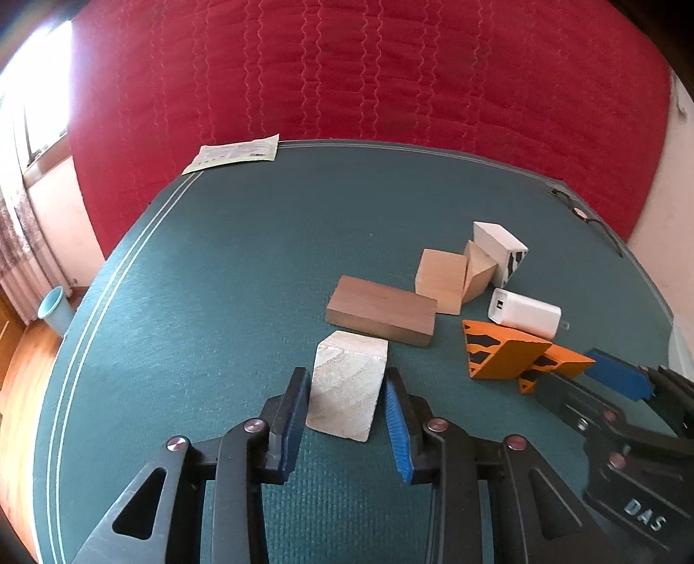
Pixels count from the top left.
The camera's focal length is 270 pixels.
closer to camera: the spot at (198, 205) or the spot at (328, 317)? -> the spot at (328, 317)
Depth of the spot at (322, 290) from the viewer? Roughly is fine. -> roughly 173 mm
Which one's nearer, the spot at (388, 312) or the spot at (373, 463)? -> the spot at (373, 463)
Estimate depth: the spot at (459, 446). Roughly is fine. -> roughly 67 mm
Report the point-to-point distance between the spot at (198, 205) and the spot at (388, 312). Roughly is fine. -> roughly 239 mm
what depth is the spot at (549, 211) at
Roughly is fine. -> roughly 302 mm
